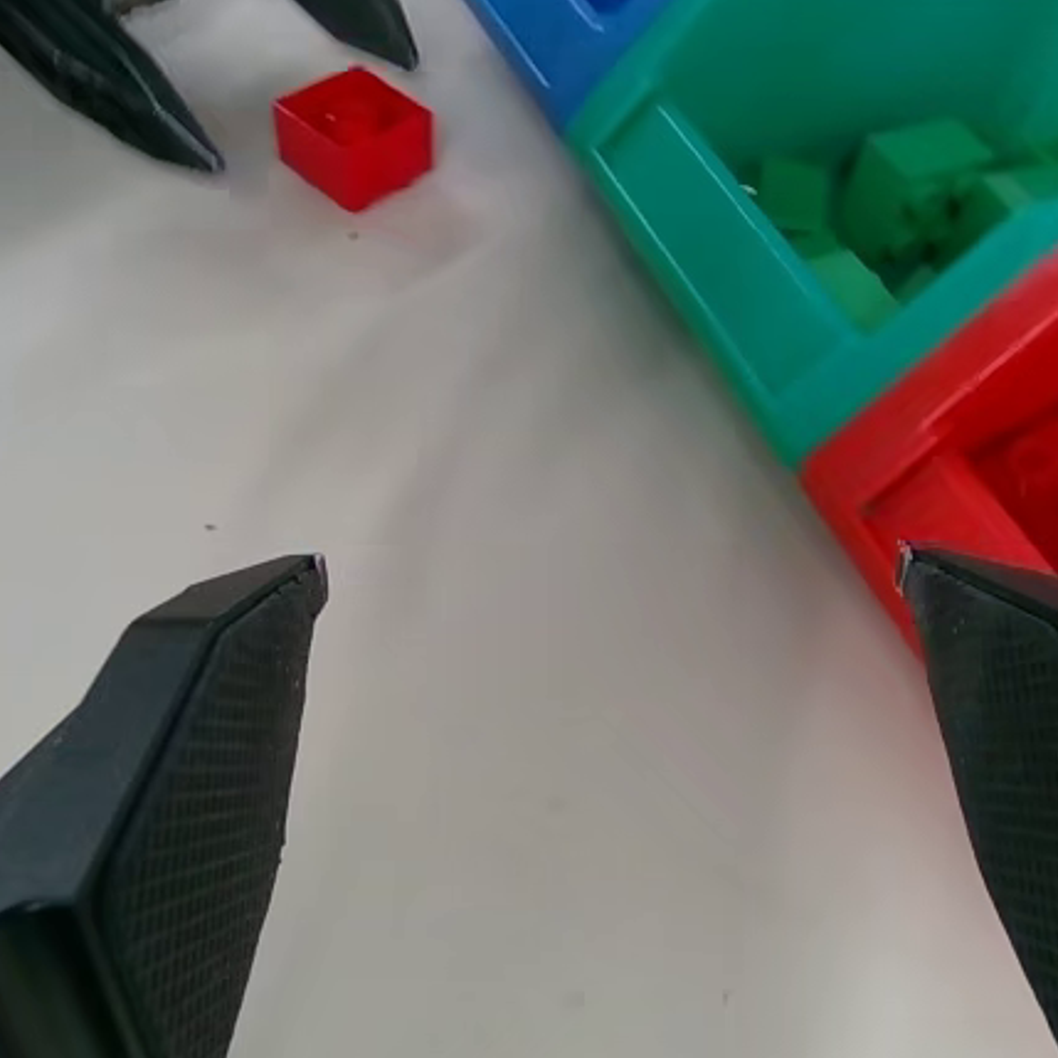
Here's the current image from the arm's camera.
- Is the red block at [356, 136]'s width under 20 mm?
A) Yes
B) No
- B
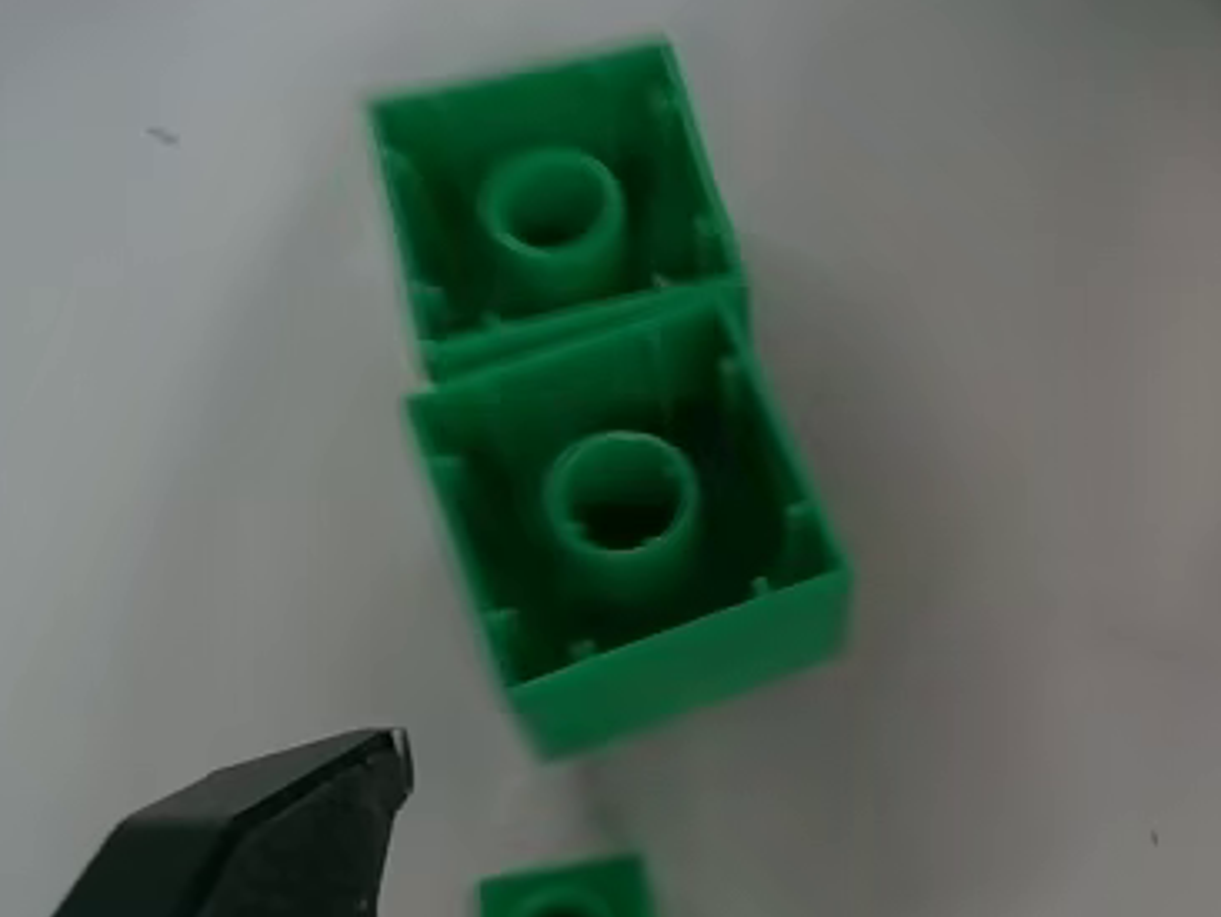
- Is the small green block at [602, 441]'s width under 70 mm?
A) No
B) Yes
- B
